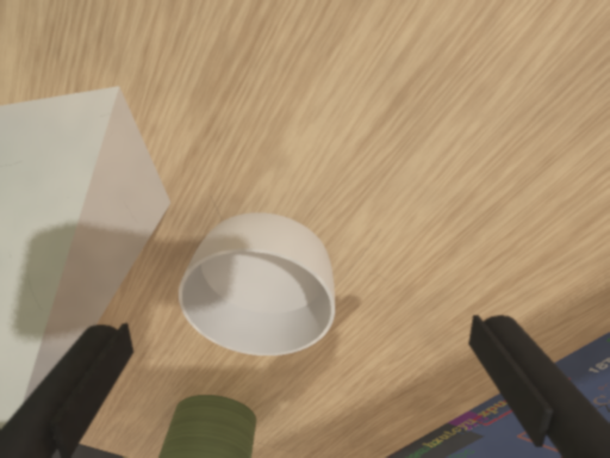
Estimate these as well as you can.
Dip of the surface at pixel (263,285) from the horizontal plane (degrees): 0
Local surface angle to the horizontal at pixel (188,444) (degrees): 89
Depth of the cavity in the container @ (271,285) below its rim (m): 0.025
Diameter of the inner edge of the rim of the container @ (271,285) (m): 0.069
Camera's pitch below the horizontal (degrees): 53
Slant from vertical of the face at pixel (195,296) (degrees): 3
